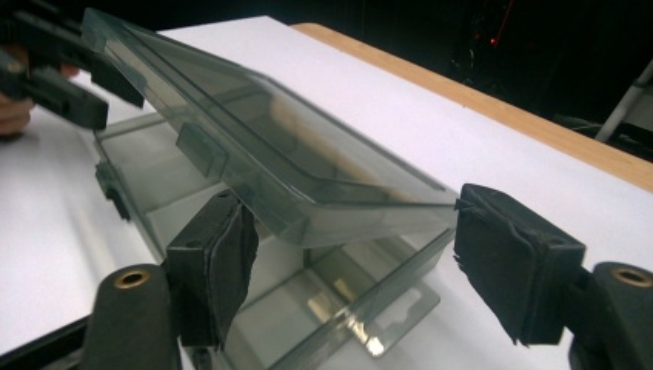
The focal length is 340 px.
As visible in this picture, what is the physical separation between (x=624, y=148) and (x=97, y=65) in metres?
1.995

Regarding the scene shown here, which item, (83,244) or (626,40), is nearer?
(83,244)

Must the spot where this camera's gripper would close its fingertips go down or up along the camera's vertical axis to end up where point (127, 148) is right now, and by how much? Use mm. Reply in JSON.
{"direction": "up", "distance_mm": 32}

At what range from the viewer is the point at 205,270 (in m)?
0.065

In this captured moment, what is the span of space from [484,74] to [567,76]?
0.393 metres

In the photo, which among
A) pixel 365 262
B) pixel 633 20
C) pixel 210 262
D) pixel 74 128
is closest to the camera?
pixel 210 262

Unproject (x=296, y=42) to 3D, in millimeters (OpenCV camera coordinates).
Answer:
(-43, -209, 491)

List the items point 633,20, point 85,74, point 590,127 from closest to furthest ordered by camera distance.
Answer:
1. point 85,74
2. point 633,20
3. point 590,127

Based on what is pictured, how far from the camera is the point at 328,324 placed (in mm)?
124

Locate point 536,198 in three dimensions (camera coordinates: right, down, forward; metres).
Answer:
(0.162, 0.010, 0.256)

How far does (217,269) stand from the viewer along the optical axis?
68mm

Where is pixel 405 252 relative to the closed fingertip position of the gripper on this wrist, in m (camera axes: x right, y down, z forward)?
(0.040, 0.034, 0.092)

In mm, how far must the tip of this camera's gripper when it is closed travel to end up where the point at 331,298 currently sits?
85

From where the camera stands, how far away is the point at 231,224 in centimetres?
7.6

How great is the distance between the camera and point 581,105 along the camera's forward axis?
1658mm

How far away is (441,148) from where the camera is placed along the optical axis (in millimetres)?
300

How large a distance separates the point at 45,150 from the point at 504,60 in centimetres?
194.5

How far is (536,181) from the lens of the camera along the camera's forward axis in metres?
0.273

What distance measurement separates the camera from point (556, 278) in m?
0.066

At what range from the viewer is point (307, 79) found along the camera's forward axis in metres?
0.397

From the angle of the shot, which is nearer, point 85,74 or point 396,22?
point 85,74

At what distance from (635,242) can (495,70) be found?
1.793 meters

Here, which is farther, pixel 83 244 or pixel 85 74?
pixel 85 74

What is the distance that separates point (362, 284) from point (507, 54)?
190.4 cm

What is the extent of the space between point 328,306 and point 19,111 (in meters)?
0.274

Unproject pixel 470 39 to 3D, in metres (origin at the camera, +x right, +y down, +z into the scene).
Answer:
(0.680, -0.684, 1.565)

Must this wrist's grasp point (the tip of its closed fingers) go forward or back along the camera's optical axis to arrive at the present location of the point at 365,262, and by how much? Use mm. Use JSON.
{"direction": "forward", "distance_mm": 84}
